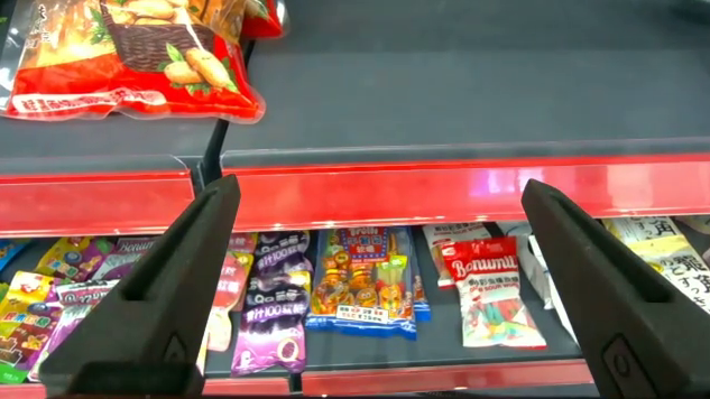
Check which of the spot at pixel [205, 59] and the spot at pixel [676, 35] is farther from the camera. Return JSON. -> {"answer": "spot at pixel [676, 35]"}
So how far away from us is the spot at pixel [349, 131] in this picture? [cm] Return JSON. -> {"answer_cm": 23.9}
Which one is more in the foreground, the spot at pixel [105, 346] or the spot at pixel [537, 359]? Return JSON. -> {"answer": "spot at pixel [105, 346]"}
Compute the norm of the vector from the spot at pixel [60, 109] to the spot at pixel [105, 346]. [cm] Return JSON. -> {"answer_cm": 21.0}
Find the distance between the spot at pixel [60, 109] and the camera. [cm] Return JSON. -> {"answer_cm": 21.2}
